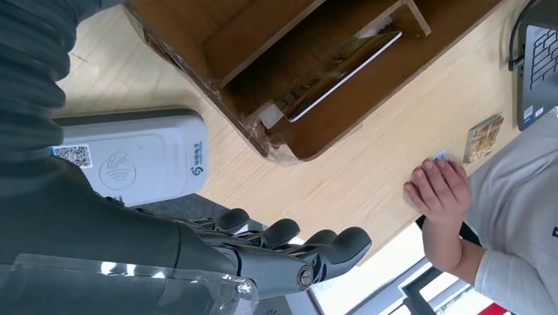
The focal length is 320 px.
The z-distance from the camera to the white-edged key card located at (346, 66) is 17cm.
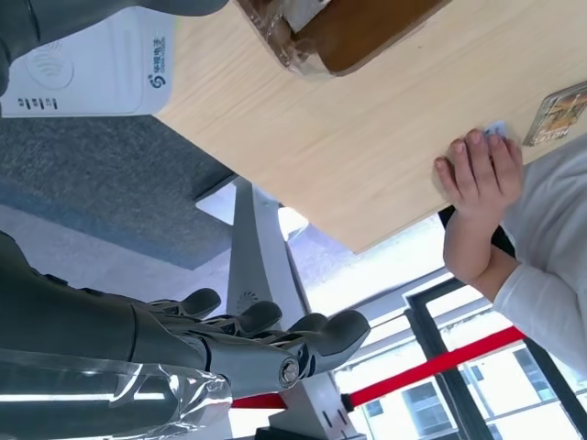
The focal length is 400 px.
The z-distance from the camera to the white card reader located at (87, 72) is 24cm.
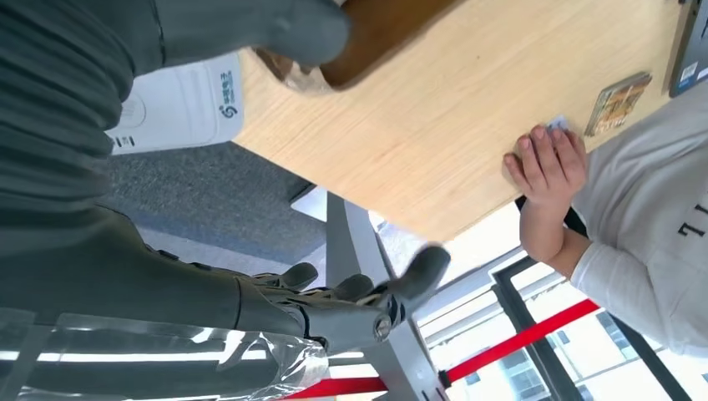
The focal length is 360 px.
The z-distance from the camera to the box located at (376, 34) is 14cm.
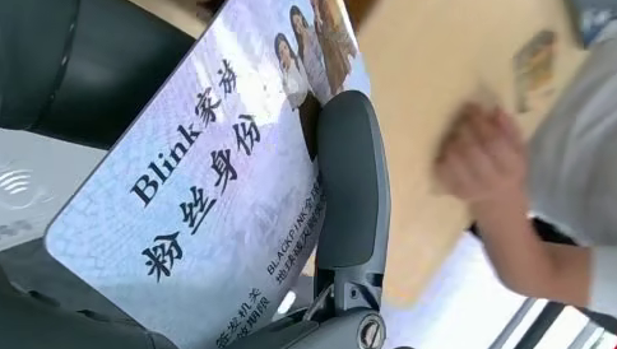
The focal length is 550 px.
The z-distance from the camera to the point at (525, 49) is 60cm.
